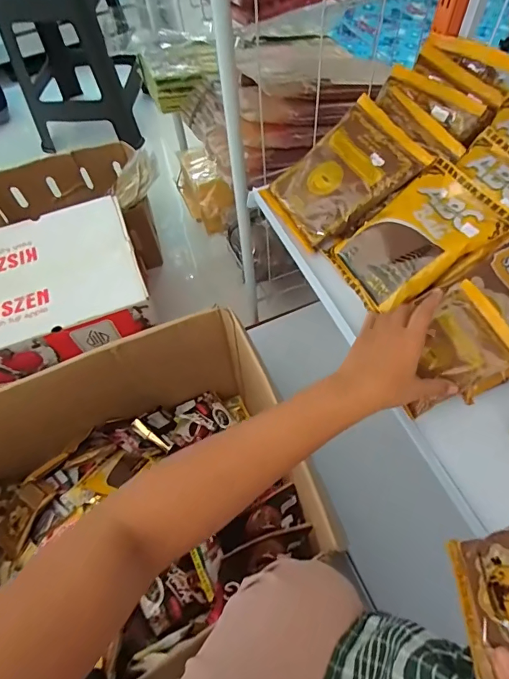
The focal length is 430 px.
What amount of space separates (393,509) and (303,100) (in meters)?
0.736

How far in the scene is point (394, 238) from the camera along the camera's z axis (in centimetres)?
50.3

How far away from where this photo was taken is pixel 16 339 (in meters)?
0.755

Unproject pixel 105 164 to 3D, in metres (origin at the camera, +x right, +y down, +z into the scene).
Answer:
(-0.419, -0.492, 1.181)

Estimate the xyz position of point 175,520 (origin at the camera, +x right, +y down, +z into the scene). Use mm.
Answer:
(-57, 131, 313)

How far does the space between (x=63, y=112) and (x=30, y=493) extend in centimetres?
137.6

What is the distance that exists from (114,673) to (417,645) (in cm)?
45.2

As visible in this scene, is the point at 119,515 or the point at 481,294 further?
the point at 481,294

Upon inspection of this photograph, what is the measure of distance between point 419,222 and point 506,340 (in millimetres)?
168

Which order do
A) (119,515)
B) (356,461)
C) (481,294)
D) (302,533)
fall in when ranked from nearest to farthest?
(119,515)
(481,294)
(302,533)
(356,461)

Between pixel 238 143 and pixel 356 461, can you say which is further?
pixel 356 461

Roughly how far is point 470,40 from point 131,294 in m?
0.640

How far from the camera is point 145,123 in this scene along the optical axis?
1.457m

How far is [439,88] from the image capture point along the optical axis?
0.535 metres

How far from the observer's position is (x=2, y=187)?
110.4 cm

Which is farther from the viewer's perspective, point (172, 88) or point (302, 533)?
point (172, 88)

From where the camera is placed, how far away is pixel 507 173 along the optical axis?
0.466 m

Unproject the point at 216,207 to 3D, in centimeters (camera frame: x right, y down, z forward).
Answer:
(-8.9, -30.8, 98.4)

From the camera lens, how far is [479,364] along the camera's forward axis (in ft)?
1.369

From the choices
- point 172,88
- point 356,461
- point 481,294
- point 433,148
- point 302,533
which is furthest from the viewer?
point 356,461

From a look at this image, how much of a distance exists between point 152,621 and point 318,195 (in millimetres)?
642

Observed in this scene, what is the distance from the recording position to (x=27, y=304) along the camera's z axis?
801 mm

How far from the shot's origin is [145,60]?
2.639 feet
